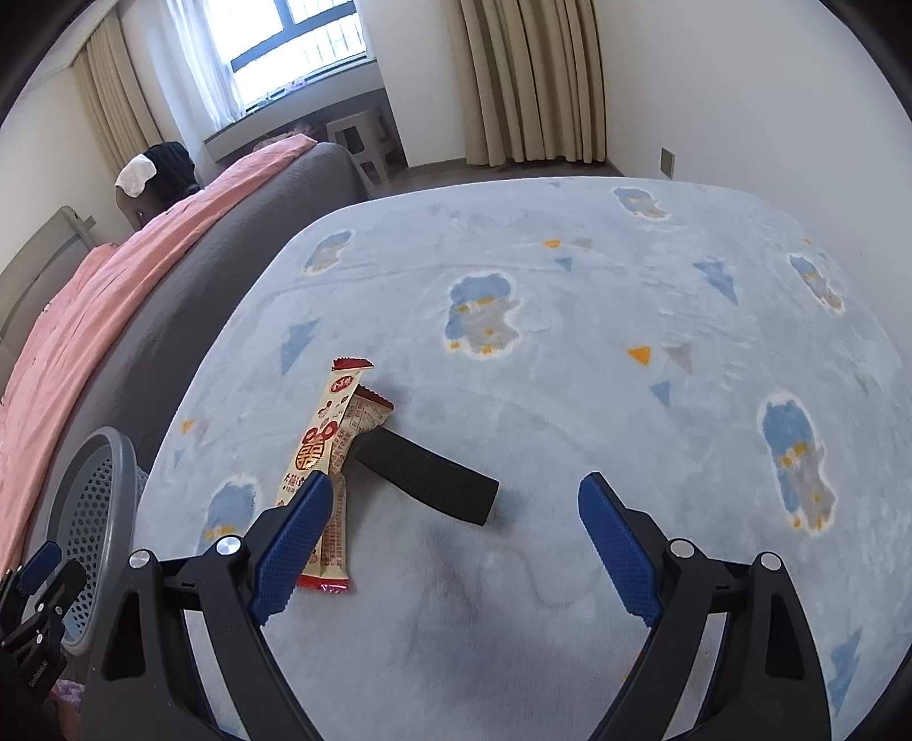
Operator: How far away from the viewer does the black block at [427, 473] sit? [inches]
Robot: approximately 5.2 inches
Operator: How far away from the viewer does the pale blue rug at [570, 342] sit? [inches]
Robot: approximately 8.0 inches
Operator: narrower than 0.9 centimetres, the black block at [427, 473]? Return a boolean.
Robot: false
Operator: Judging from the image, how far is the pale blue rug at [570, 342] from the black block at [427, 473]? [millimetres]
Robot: approximately 122 millimetres
